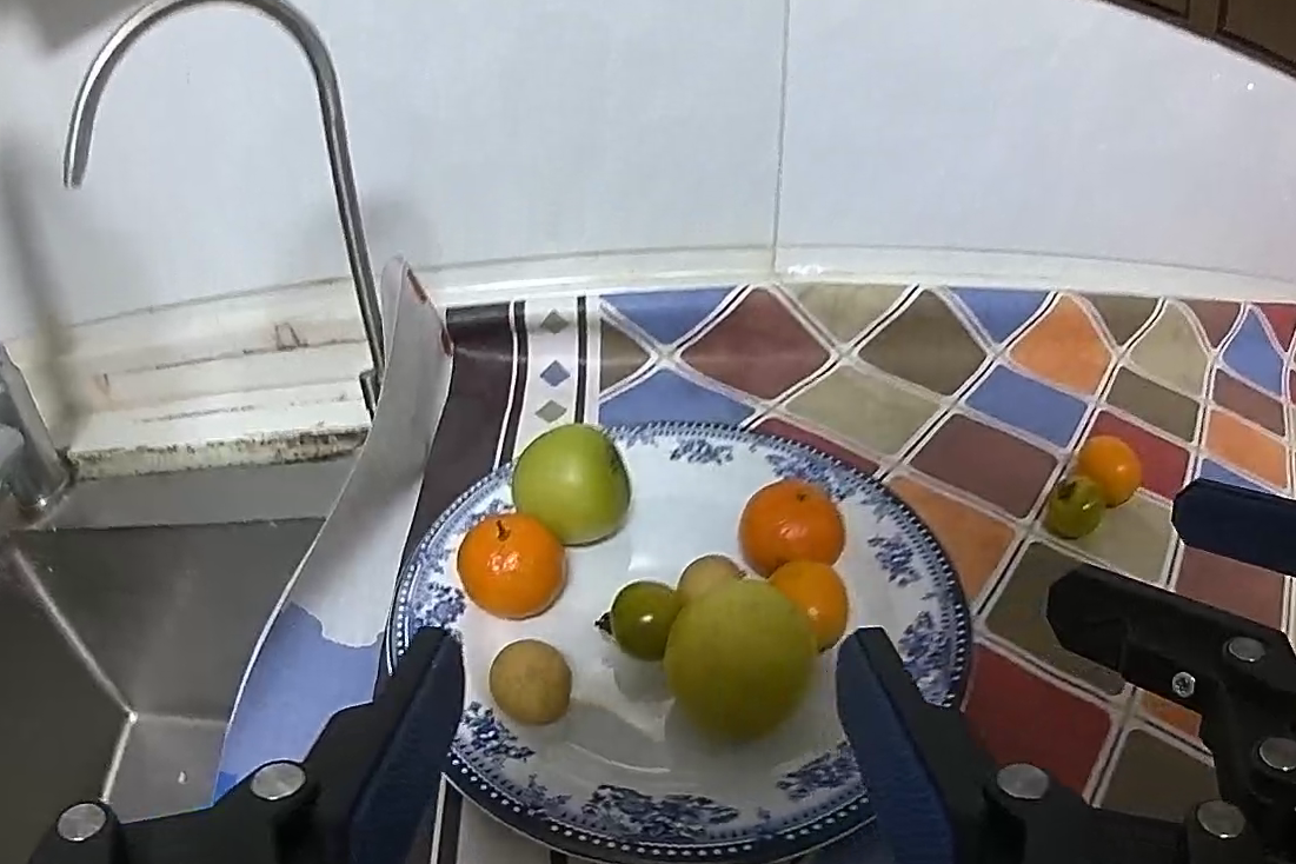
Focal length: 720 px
the large yellow-green fruit at <739, 651> width (cm) ... 4.9
depth reading for the blue-patterned white plate (cm) ... 20.9
dist the large yellow-green fruit at <739, 651> to the blue-patterned white plate at <622, 784> (cm) ... 5.6
